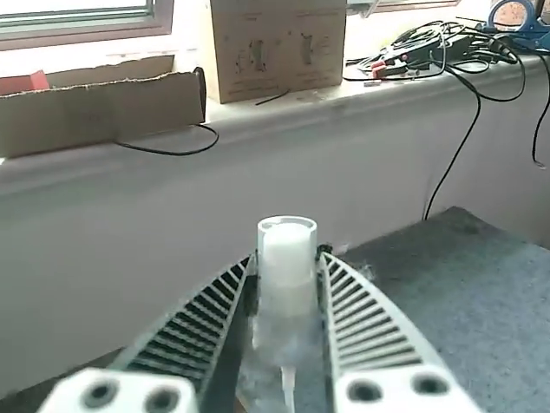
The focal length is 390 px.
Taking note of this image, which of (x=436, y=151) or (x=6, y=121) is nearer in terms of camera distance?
(x=6, y=121)

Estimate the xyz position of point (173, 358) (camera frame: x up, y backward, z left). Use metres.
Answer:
(-0.034, -0.088, 0.023)

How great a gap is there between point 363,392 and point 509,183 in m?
0.89

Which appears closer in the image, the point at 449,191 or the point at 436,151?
the point at 436,151

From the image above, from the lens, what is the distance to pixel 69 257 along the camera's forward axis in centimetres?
41.4

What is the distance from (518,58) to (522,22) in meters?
0.15

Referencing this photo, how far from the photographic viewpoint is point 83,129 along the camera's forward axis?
1.125 ft

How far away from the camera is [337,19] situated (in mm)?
503

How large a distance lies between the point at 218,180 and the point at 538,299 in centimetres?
44.9

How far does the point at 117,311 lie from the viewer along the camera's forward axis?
1.534ft

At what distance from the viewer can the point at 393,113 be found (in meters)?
0.58

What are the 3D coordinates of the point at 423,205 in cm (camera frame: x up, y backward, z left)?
(0.2, -70.9, -26.9)

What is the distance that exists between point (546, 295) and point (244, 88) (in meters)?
0.48

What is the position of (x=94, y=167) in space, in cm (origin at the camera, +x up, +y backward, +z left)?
(3.7, -37.3, 17.0)

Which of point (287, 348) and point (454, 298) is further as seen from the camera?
point (454, 298)

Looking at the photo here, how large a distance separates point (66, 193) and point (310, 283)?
33.6 cm

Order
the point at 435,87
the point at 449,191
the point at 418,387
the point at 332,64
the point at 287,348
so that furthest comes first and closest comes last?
the point at 449,191
the point at 435,87
the point at 332,64
the point at 287,348
the point at 418,387

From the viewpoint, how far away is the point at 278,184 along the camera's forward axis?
20.47 inches

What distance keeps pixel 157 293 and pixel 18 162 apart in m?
0.22

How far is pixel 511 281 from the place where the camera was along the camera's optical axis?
556mm

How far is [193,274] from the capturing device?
1.653ft

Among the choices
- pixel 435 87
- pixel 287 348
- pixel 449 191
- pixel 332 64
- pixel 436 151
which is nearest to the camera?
pixel 287 348

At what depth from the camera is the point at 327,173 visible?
0.56m
